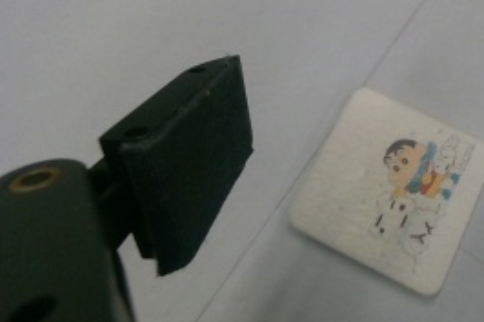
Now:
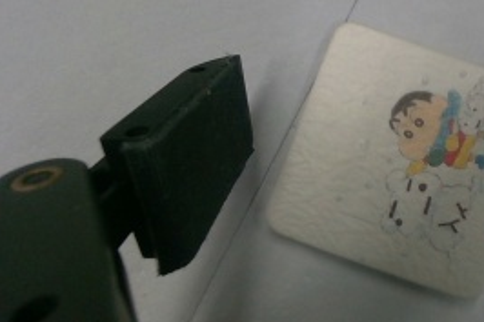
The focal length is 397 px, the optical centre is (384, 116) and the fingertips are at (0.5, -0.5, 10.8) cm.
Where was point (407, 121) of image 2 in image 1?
[396, 159]
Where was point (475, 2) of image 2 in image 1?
[456, 83]
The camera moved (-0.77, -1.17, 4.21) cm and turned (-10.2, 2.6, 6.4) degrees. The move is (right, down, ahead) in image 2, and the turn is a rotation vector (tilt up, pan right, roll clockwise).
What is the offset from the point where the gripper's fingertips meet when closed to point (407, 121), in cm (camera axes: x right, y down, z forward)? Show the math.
In image 1: (396, 159)
Lens distortion: small
With the camera's turn undone = (396, 159) rotated by (10.2, -2.6, -6.4) degrees = (379, 88)
Parallax in y = 88 − 121 = -33 px
Pixels from centre = 88 − 116 = -28 px
Depth = (focal length × move down − pixels from centre × move ahead) ÷ parallax = (397 × (-1.17) − (-28) × 4.21) ÷ (-33) = (-464.49 − (-117.88)) ÷ (-33) = -346.61 ÷ (-33) = 10.5 cm
Right of the camera = (x − centre x) × depth ÷ focal length = (407 − 384) × 10.5 ÷ 397 = 0.6 cm
Down from the camera = (y − centre y) × depth ÷ focal length = (121 − 116) × 10.5 ÷ 397 = 0.1 cm
From the fingertips = (right, down, depth) − fingertips = (0.6, 0.1, 10.5) − (0.5, -0.5, 10.8) = (0.1, 0.6, -0.3) cm
Between the fingers? yes
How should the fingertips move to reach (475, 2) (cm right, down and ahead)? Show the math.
In image 1: (456, 83)
Lens distortion: small
With the camera's turn undone = (456, 83) rotated by (10.2, -2.6, -6.4) degrees = (431, 3)
Parallax in x = 431 − 475 = -44 px
Pixels from centre = 431 − 384 = 47 px
Depth = (focal length × move right − pixels from centre × move ahead) ÷ parallax = (397 × (-0.77) − 47 × 4.21) ÷ (-44) = (-305.69 − 197.87) ÷ (-44) = -503.56 ÷ (-44) = 11.4 cm
Right of the camera = (x − centre x) × depth ÷ focal length = (475 − 384) × 11.4 ÷ 397 = 2.6 cm
Down from the camera = (y − centre y) × depth ÷ focal length = (2 − 116) × 11.4 ÷ 397 = -3.3 cm
From the fingertips = (right, down, depth) − fingertips = (2.6, -3.3, 11.4) − (0.5, -0.5, 10.8) = (2.1, -2.8, 0.6) cm
Between the fingers? no
